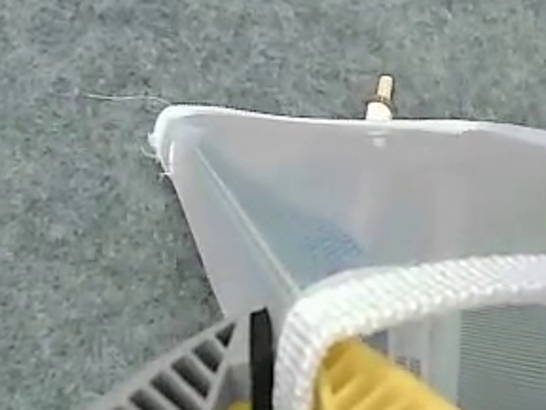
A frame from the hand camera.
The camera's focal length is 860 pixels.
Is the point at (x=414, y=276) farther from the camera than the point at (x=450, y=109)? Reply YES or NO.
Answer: NO.
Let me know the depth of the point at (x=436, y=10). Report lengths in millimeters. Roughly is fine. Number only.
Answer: 329
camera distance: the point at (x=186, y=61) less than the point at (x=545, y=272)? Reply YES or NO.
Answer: NO.
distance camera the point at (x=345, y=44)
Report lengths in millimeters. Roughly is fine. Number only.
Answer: 316
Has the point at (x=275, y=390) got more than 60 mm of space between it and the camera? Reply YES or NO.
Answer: YES.
